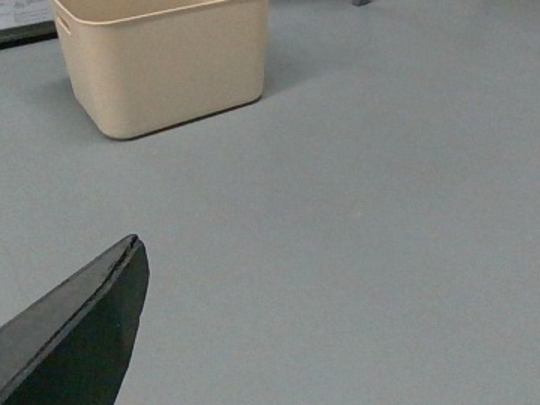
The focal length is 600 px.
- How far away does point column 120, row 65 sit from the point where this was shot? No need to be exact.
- 1023 mm, roughly.
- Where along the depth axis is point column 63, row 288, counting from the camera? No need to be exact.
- Approximately 88 mm.
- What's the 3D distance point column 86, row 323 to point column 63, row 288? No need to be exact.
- Close to 7 mm.
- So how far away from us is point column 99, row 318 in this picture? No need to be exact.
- 88 mm, roughly.
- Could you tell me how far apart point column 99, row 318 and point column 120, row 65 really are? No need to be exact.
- I get 994 mm.
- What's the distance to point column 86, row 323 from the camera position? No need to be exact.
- Maybe 84 mm.
